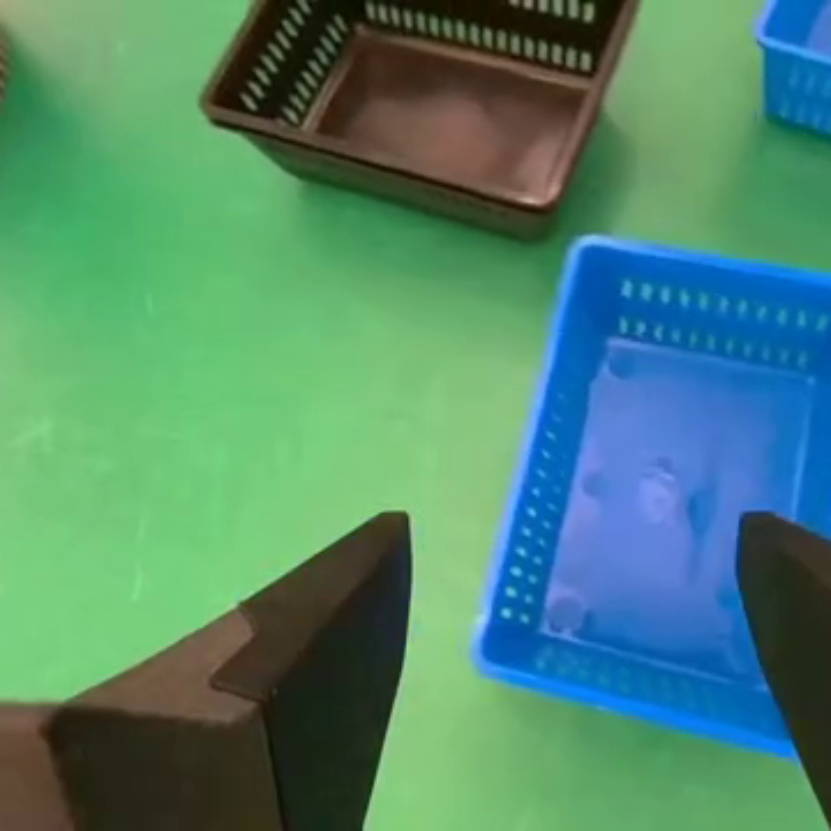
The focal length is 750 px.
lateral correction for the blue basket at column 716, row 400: right
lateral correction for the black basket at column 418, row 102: left
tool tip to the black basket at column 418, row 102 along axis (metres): 0.29
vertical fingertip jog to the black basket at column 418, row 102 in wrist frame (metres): up by 0.08
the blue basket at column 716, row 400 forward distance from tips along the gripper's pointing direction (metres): 0.19
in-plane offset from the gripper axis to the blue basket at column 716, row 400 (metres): right by 0.07, then down by 0.04
